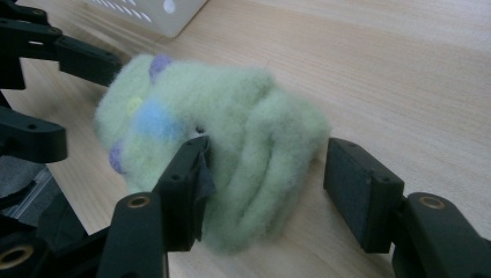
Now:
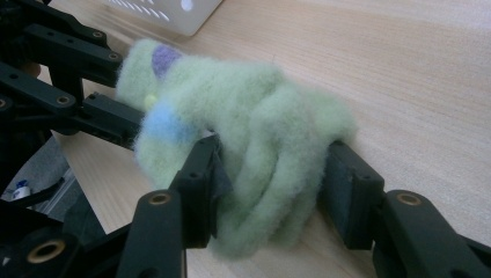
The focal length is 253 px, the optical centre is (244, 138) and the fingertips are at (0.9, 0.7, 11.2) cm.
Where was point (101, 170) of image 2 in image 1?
[82, 171]
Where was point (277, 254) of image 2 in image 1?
[263, 246]
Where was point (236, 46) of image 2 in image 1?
[218, 49]
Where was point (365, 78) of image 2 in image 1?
[337, 82]
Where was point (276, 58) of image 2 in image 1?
[256, 62]
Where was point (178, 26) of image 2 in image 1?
[160, 27]
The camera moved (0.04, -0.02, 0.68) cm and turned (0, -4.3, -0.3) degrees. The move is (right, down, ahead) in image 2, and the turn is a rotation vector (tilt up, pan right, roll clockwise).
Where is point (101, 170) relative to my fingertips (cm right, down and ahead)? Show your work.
Same point in image 1: (82, 171)
Lens distortion: small
Corrected for the turn = (82, 171) rotated by (0, 4.3, 0.3) degrees = (107, 169)
Parallax in x = 107 - 101 = 6 px, too small to triangulate
Estimated depth ≈ 17.9 cm
Right of the camera ≈ -10.3 cm
Down from the camera ≈ 2.3 cm
From the fingertips = (right, down, depth) - fingertips = (-10.3, 2.3, 17.9) - (0.9, 0.7, 11.2) = (-11.2, 1.6, 6.7) cm
Would the fingertips close on that exact spot? no
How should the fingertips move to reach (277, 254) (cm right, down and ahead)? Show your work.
Same point in image 1: (263, 246)
Lens distortion: small
Corrected for the turn = (263, 246) rotated by (0, 4.3, 0.3) degrees = (282, 247)
Parallax in y = 247 - 254 = -7 px, too small to triangulate
Estimated depth ≈ 10.6 cm
Right of the camera = (x - centre x) * depth / focal length = (277 - 244) * 10.6 / 253 = 1.4 cm
Down from the camera = (y - centre y) * depth / focal length = (254 - 138) * 10.6 / 253 = 4.9 cm
From the fingertips = (right, down, depth) - fingertips = (1.4, 4.9, 10.6) - (0.9, 0.7, 11.2) = (0.5, 4.2, -0.6) cm
Would the fingertips close on that exact spot? no
